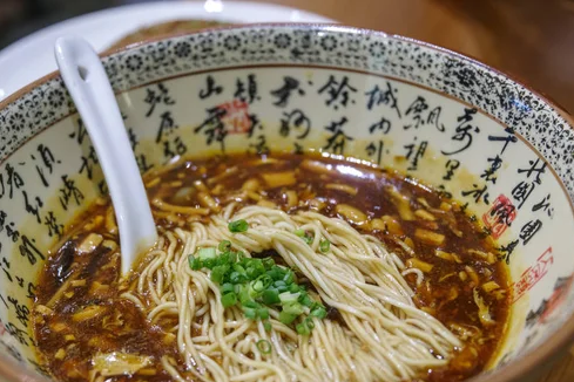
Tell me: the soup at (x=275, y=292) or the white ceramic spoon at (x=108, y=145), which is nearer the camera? the soup
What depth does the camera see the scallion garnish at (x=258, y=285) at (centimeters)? 33.0 cm
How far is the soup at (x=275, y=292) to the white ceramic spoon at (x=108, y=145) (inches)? 3.8 in
